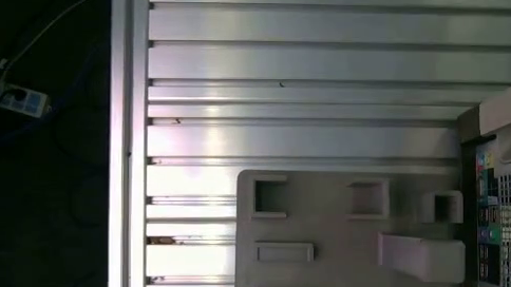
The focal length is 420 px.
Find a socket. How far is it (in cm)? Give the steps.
Position in the image: (35, 104)
Edge pixels: (4, 107), (11, 83)
Apparent span = √((11 - 4)² + (107 - 83)²) = 25 px
True span ≈ 7.2 cm
Depth = focal length × true span / apparent span = 420 × 7.2 / 25 = 121.0 cm
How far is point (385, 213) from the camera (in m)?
0.38
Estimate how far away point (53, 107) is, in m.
1.21
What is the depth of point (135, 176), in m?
0.41
